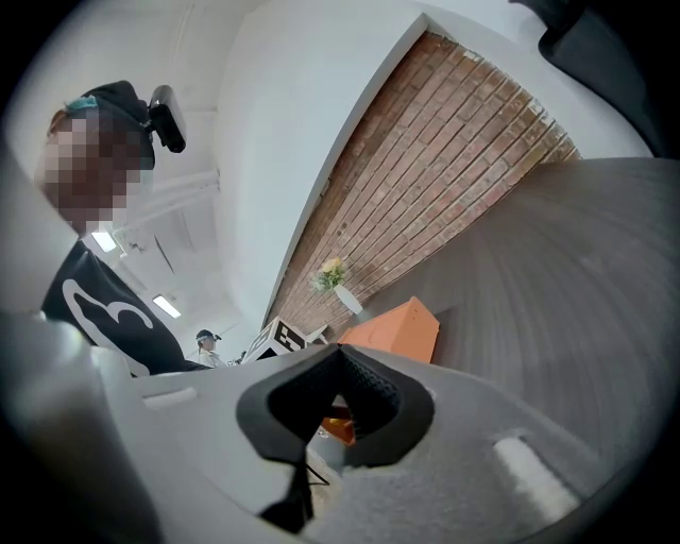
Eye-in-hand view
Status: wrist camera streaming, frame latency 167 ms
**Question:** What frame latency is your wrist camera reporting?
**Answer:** The wrist camera is reporting a frame latency of 167 ms.

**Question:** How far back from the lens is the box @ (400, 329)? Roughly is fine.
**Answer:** Its depth is about 22cm.

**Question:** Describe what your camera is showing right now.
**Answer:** A tilted fisheye view past a black-tipped gripper shows an orange box-like object and a vase of flowers on a grey surface, a brick wall panel behind them, and people wearing dark caps on the left.

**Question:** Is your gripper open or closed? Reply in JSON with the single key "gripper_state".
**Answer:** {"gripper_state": "closed"}

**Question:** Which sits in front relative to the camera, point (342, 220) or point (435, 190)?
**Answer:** The nearer one is point (435, 190).

